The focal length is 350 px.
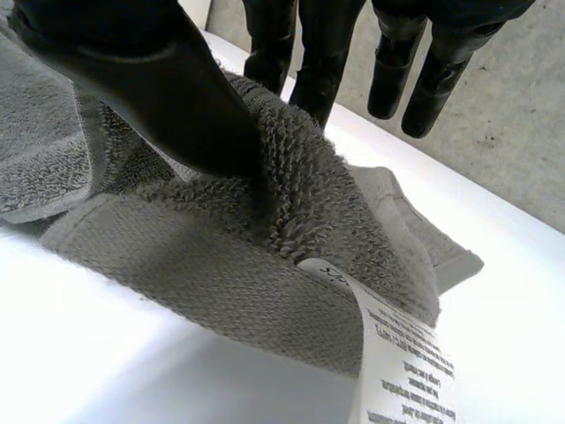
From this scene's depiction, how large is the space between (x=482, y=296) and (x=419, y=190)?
0.191 meters

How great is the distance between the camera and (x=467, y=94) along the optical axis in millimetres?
597

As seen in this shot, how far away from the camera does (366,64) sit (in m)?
0.700

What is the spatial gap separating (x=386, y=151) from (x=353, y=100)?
0.611 feet

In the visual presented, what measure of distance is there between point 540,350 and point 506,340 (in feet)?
0.118

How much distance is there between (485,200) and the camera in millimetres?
563

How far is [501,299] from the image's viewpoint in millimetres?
374

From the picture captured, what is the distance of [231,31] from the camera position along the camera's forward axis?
0.918 meters

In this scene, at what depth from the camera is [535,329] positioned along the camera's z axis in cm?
35.3

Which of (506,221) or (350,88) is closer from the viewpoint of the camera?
(506,221)

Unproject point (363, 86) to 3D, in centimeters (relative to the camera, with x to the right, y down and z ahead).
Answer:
(17.3, -25.4, 71.5)

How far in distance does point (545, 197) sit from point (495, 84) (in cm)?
20.1

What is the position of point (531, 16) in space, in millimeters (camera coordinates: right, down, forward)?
(380, -292, 522)

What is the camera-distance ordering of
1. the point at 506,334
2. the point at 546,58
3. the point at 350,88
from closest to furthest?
the point at 506,334 → the point at 546,58 → the point at 350,88

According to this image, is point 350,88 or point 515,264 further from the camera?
point 350,88

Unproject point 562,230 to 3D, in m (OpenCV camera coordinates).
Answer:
(0.450, 0.033, 0.546)

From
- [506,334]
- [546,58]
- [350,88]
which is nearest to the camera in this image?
[506,334]

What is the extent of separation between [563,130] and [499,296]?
323 mm

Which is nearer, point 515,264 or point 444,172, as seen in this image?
point 515,264

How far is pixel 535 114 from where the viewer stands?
0.542 m

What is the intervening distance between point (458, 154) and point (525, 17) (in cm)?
22.3

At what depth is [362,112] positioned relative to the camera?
726mm

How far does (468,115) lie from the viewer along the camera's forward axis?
60.3cm
